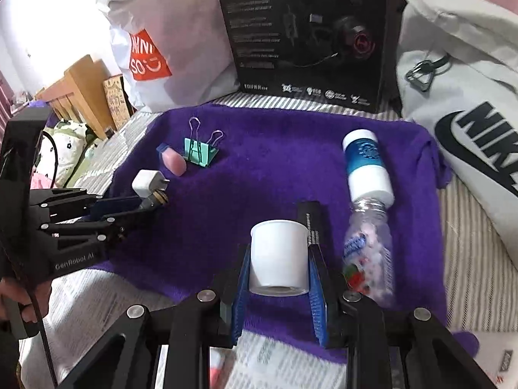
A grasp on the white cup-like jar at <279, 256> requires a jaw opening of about 3cm.
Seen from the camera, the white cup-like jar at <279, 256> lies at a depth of 10cm.
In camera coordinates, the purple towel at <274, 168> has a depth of 24cm.
